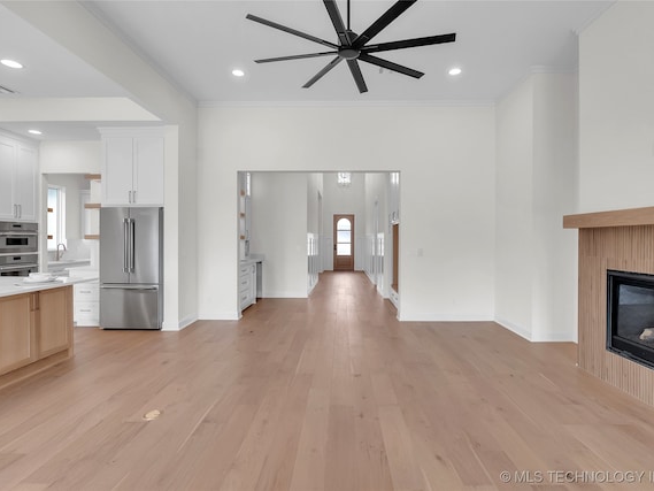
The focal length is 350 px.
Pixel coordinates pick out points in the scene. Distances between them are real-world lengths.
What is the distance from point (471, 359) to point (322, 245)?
11.4m

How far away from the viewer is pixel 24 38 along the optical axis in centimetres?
290

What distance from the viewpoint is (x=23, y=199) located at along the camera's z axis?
5647 millimetres

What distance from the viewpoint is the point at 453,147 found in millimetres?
5227

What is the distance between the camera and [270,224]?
8030 millimetres

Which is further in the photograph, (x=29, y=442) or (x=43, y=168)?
(x=43, y=168)

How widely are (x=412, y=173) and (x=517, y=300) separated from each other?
7.74 ft

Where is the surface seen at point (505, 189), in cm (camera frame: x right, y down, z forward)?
(258, -81, 488)

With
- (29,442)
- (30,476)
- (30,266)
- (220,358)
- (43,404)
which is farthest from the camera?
(30,266)

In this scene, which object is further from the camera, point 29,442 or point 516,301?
point 516,301

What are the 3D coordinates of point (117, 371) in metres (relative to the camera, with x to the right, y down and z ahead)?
(-2.00, 1.21, 3.42)

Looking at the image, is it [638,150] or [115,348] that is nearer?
[638,150]

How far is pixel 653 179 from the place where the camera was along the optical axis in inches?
98.1

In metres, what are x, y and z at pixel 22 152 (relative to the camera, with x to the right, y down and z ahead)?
(-4.71, -1.45, 5.59)

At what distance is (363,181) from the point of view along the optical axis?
49.6 ft

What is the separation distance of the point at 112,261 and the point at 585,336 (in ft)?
18.9

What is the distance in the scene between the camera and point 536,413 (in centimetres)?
245

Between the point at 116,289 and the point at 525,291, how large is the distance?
553 centimetres

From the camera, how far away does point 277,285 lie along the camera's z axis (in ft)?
25.9

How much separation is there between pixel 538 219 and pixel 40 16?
5.24m

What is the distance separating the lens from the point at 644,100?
2571mm

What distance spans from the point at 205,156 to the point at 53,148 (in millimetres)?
2600

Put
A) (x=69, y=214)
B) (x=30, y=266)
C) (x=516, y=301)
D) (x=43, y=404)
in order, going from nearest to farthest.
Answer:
(x=43, y=404) → (x=516, y=301) → (x=30, y=266) → (x=69, y=214)
